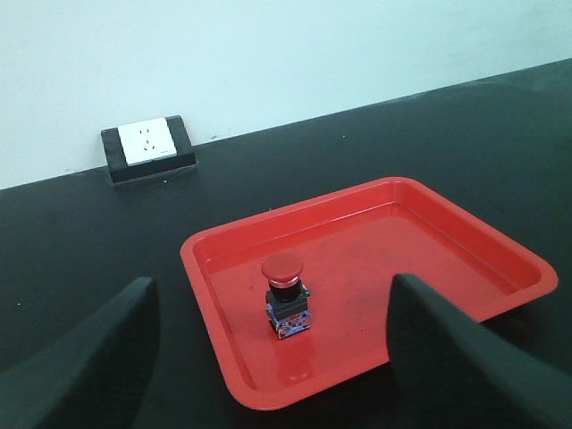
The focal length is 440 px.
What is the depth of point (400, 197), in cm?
61.2
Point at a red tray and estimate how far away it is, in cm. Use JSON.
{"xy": [356, 236], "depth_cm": 55.8}
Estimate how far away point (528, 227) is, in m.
0.55
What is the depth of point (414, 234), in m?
0.55
